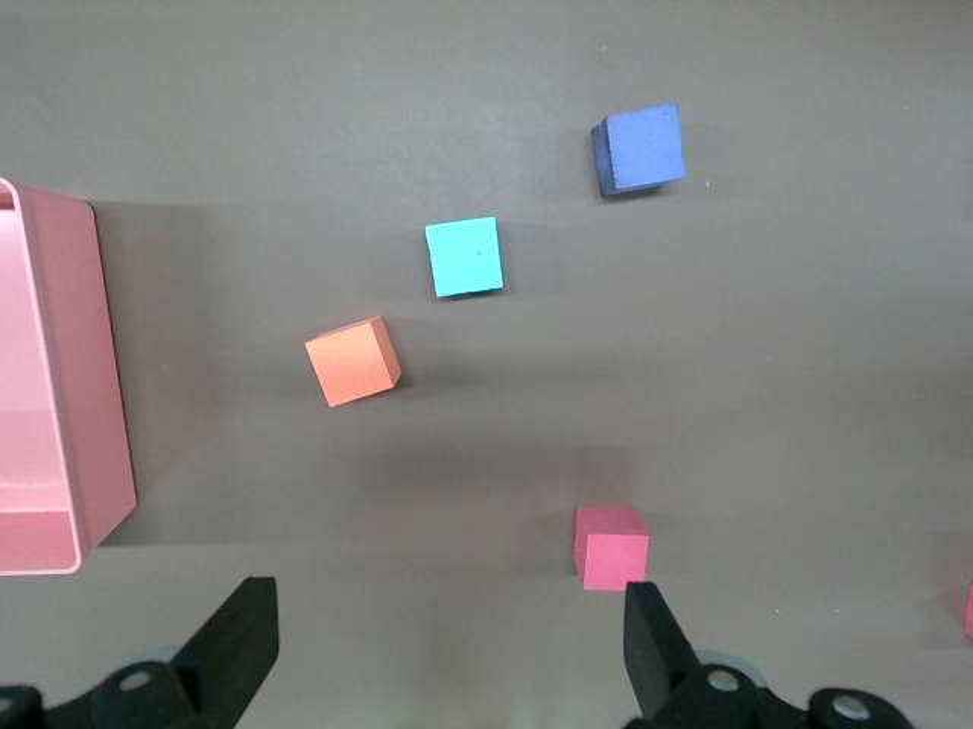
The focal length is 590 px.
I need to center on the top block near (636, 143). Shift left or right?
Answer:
Right
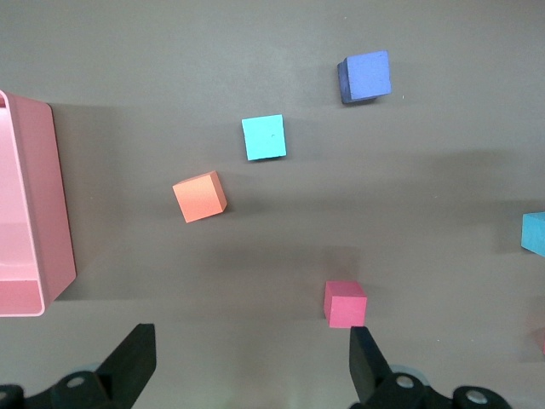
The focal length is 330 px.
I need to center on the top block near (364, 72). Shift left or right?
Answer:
Right
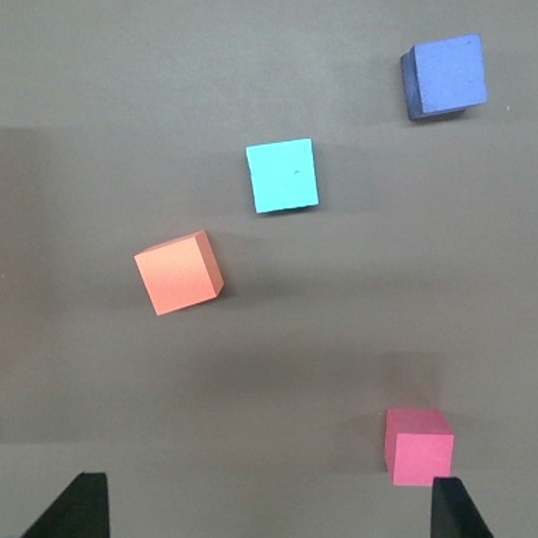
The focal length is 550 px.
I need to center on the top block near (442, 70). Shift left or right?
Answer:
Right
